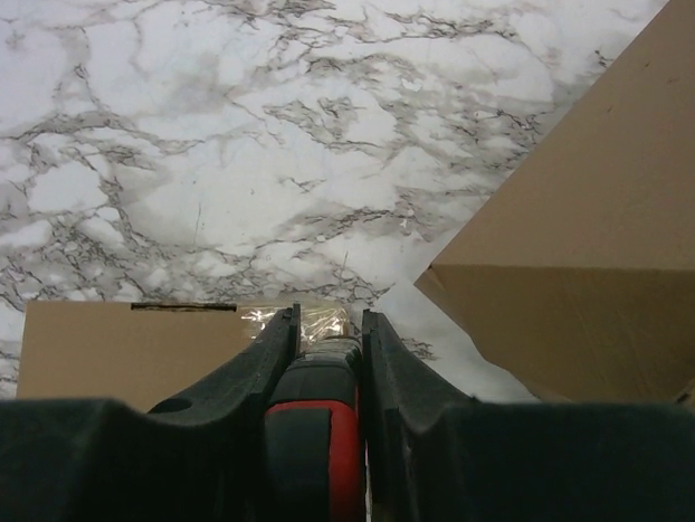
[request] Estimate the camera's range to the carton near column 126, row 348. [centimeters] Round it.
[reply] About 24 cm.
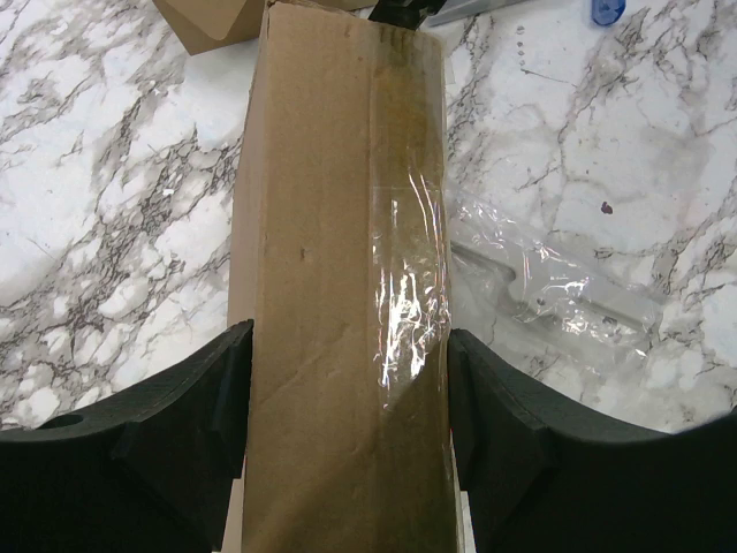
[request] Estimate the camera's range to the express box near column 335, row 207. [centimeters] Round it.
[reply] About 14 cm.
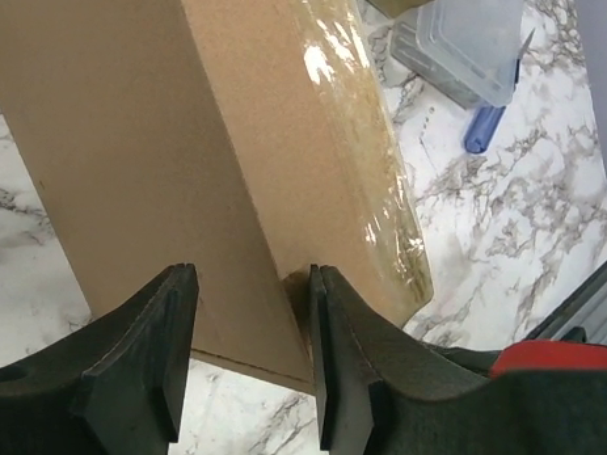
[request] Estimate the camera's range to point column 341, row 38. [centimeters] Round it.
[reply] About 17 cm.
